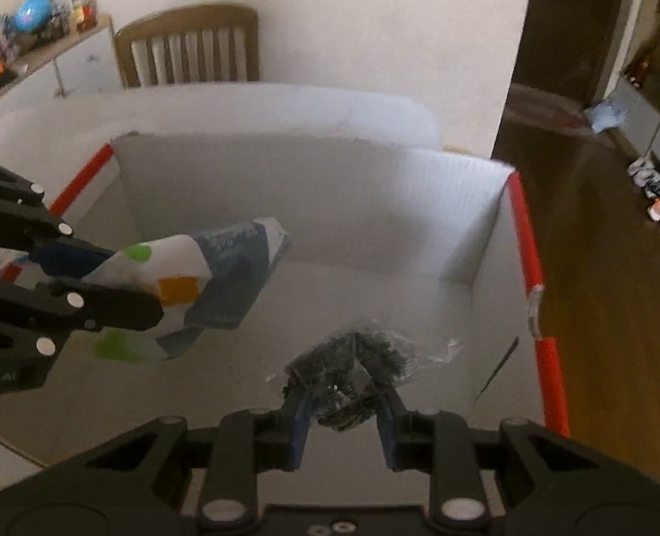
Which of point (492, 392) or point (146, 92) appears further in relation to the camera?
point (146, 92)

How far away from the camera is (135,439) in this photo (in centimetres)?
7.7

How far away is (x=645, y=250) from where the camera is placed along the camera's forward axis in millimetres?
1390

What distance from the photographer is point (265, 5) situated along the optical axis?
99.3cm

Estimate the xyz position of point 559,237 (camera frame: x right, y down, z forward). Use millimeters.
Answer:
(904, -134, 1415)

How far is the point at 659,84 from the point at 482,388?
2.501 meters

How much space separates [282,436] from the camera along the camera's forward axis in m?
0.094

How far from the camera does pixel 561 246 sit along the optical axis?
1.379m

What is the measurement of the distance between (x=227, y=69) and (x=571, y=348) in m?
1.357

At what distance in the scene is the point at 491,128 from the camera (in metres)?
1.186

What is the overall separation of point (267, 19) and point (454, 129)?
676 millimetres

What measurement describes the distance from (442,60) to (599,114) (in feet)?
6.014

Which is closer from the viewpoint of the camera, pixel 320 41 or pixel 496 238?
pixel 496 238

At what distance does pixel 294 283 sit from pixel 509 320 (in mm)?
157

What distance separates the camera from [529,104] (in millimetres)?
2238

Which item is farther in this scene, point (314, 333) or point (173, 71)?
point (173, 71)

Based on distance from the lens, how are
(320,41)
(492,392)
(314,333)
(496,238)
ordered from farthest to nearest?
(320,41)
(314,333)
(496,238)
(492,392)

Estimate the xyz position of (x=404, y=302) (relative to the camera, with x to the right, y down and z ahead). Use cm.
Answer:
(5.2, 2.4, 28.1)

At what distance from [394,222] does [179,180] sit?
15.1cm

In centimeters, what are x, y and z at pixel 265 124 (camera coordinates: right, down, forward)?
(-7.8, -17.4, 46.6)

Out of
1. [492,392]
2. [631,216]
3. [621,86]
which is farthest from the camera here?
[621,86]

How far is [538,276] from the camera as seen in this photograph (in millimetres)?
163

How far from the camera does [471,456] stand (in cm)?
7.3
